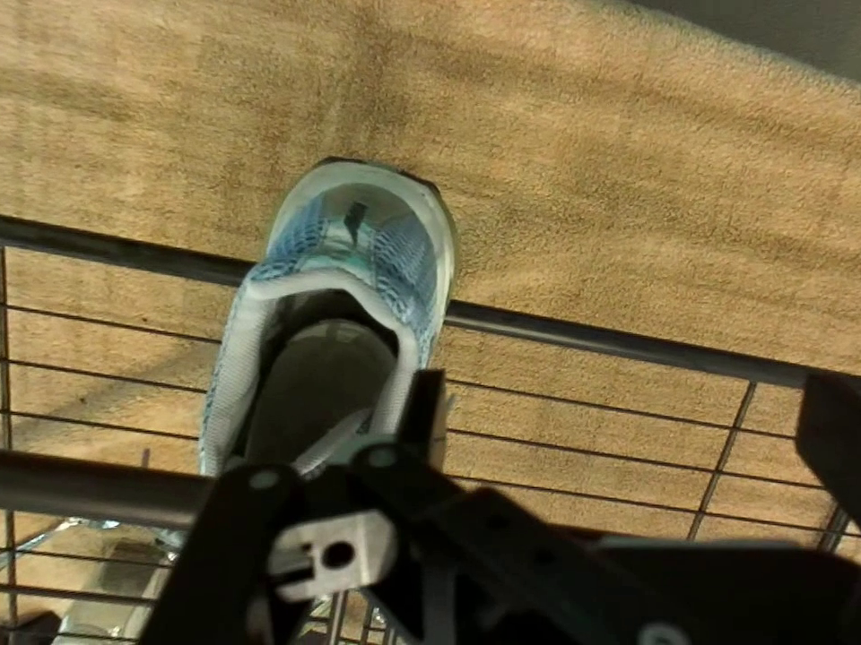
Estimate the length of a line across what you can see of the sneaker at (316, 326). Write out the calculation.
Physical size ≈ 7.4 cm
Edges: (233, 303), (429, 359)
Apparent size = sqrt((429 - 233)^2 + (359 - 303)^2) = 204 px
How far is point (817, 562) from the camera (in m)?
0.093
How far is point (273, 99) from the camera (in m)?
0.425
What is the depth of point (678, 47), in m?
0.433
